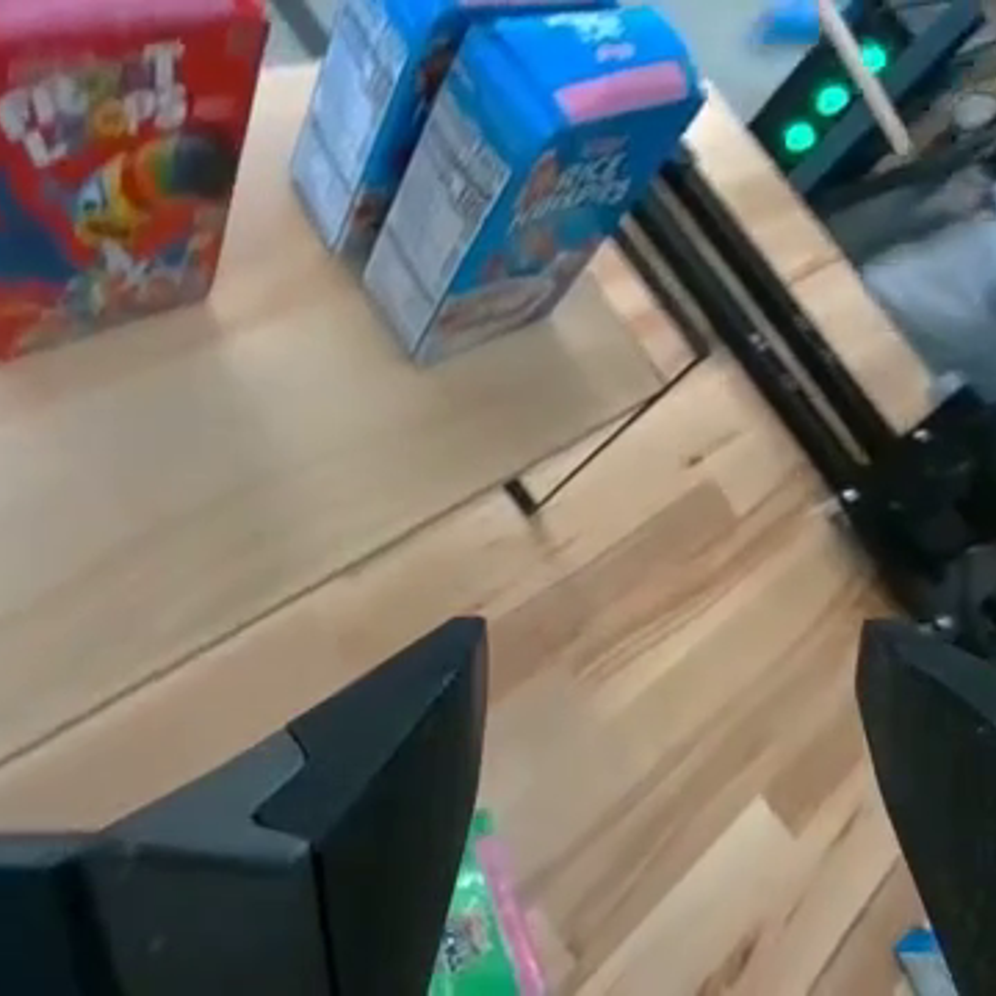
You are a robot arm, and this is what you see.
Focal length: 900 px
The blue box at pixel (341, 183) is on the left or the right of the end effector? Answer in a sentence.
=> The blue box at pixel (341, 183) is positioned to the gripper's left.
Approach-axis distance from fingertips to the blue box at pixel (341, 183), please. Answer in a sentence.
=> The gripper's remaining advance to be level with the blue box at pixel (341, 183) is 23.8 cm.
